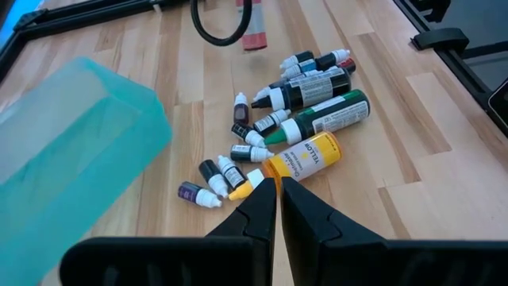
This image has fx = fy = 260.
> If the green bottle seen at (327, 117) were removed, would the number of items to the left of the gripper, from the camera's view, go down?
no
> With a left-right mirroring error, which side of the gripper would the green bottle seen at (327, 117) show up on in the camera image, right or left?
left
